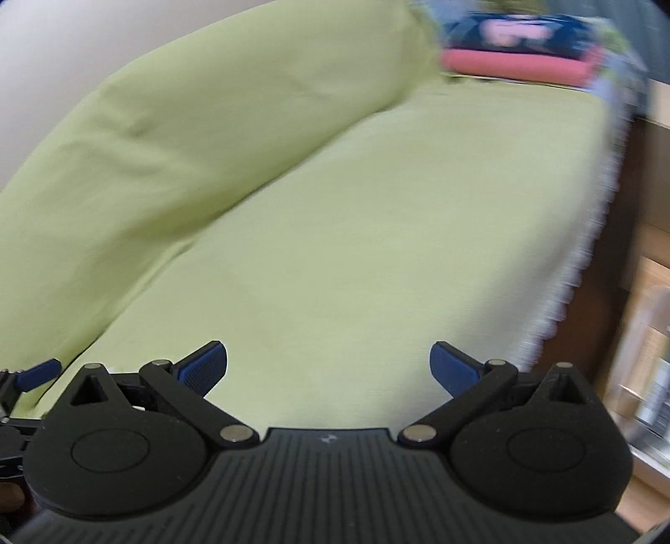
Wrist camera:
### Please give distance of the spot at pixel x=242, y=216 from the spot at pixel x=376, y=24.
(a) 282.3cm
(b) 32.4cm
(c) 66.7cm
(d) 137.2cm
(c)

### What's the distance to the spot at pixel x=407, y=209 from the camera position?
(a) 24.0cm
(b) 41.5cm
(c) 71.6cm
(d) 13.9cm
(b)

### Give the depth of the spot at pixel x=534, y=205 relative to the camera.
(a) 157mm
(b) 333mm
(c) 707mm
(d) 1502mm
(b)

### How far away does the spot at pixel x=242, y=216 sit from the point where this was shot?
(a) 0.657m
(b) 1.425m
(a)

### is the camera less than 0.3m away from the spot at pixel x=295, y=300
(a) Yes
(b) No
(b)

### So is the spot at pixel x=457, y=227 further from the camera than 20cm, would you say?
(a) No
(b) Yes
(b)

